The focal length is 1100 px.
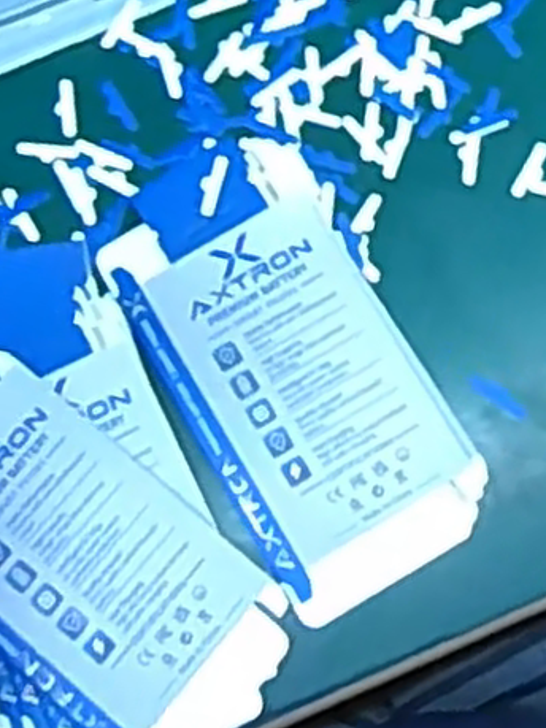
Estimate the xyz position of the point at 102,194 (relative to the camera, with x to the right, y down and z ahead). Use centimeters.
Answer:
(-7.2, -7.2, 46.9)

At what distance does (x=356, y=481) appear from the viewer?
0.434m

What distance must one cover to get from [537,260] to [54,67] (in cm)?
22.6

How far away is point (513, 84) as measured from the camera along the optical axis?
18.64 inches

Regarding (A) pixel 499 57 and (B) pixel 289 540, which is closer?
(B) pixel 289 540

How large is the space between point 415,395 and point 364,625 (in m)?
0.092

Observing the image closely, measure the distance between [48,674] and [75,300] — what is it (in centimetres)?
14.8

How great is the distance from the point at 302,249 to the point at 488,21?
0.135m

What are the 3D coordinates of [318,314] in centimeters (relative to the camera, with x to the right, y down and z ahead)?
(1.8, -2.0, 44.8)

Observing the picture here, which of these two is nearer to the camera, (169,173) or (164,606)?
(164,606)

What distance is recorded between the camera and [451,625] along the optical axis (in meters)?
0.431

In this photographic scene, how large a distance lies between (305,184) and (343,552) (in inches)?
6.05

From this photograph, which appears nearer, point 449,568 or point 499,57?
point 449,568

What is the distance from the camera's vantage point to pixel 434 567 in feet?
1.416

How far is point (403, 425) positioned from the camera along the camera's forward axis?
437 mm

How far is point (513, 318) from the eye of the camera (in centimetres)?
45.5

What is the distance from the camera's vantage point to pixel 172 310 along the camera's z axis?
450mm

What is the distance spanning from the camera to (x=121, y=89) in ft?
1.574

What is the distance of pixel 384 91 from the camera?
473mm

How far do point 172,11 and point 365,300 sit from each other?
157mm

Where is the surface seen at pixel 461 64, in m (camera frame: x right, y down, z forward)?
(0.082, -0.130, 0.477)
